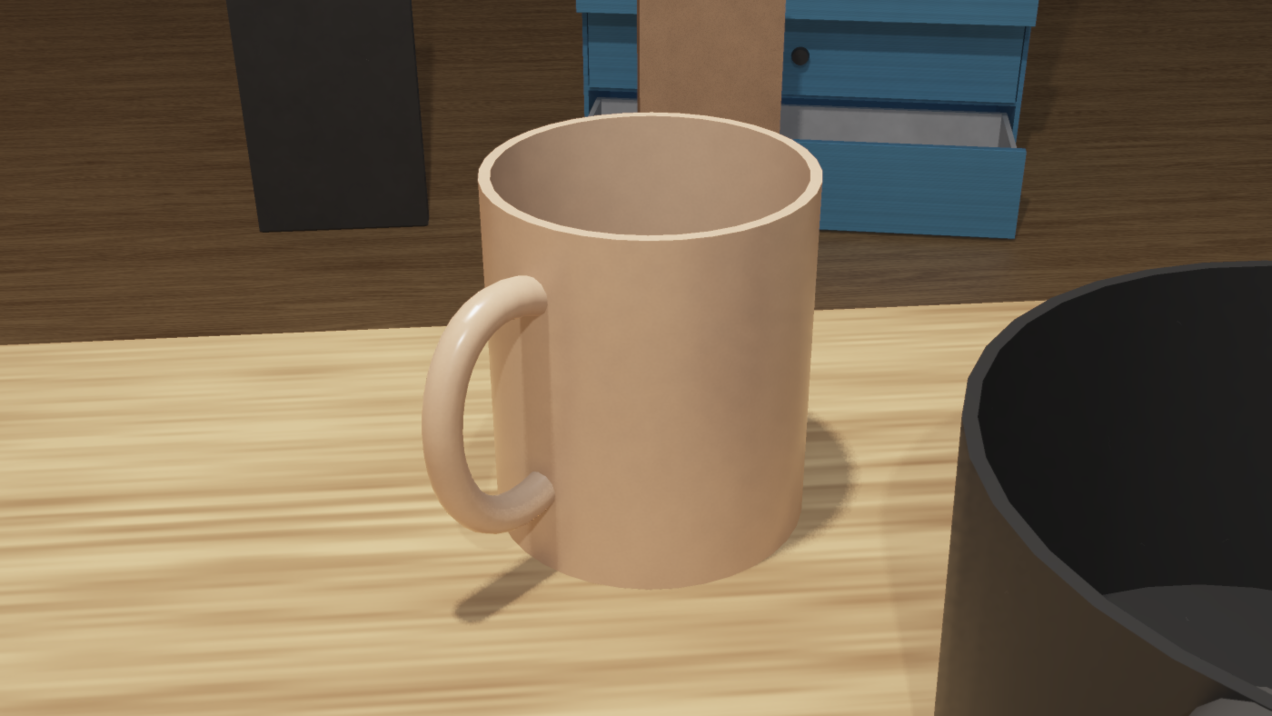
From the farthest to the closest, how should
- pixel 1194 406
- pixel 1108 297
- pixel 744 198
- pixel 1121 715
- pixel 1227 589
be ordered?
pixel 744 198 > pixel 1227 589 > pixel 1194 406 > pixel 1108 297 > pixel 1121 715

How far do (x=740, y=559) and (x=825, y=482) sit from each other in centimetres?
5.2

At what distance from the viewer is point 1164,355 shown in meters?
0.337

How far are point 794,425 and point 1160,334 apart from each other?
9.6 centimetres

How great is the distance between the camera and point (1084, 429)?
33.8cm

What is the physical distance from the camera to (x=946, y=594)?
0.954 feet

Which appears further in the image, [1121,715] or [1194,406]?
[1194,406]

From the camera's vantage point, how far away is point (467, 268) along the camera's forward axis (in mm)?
2004

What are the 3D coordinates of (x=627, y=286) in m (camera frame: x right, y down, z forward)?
(-0.002, -0.017, 0.334)

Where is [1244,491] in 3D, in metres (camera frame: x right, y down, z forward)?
(0.153, 0.034, 0.357)

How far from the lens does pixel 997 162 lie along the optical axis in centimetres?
201.0

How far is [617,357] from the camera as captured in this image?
1.128 ft

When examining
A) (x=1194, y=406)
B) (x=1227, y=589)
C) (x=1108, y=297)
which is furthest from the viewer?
(x=1227, y=589)

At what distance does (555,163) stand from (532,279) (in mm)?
67

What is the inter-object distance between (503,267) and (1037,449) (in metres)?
0.135

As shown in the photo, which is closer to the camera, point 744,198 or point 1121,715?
point 1121,715

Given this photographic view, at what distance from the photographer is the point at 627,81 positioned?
220.5 centimetres

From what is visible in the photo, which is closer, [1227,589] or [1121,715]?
[1121,715]

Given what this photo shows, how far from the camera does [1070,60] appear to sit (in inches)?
111.61

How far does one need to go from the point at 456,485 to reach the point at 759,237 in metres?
0.094

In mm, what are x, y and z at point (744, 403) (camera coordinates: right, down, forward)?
(27, 12, 357)

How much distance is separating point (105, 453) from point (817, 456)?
0.219m

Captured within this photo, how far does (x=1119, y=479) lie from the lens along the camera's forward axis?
1.152 feet
